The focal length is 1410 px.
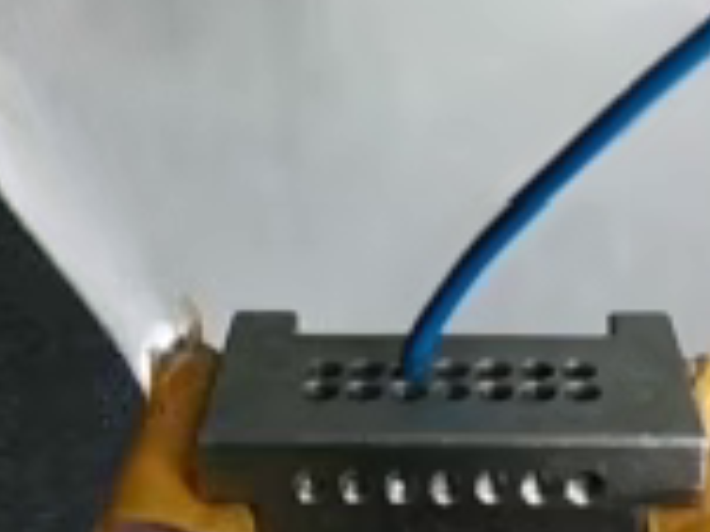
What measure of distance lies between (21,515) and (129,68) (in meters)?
0.20

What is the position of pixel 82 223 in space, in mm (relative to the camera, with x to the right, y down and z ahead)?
(-123, -19, 649)

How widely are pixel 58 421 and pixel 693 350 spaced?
300 mm

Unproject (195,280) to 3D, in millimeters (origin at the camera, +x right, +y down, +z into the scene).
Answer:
(-72, 6, 640)

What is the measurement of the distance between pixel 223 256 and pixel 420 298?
0.323ft

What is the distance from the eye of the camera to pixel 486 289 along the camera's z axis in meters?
0.54

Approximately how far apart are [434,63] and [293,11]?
5.7 centimetres

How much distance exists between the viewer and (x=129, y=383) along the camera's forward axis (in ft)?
2.25

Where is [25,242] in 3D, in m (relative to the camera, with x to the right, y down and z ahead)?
(-0.151, -0.011, 0.661)

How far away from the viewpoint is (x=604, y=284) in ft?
1.66

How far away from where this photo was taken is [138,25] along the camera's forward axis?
553mm

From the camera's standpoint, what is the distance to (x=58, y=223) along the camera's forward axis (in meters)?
0.65

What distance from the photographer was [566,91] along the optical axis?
1.529 feet

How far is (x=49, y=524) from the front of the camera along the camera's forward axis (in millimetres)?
641

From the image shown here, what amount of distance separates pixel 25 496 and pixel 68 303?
91mm

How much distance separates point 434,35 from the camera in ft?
1.57

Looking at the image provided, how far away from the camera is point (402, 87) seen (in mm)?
502
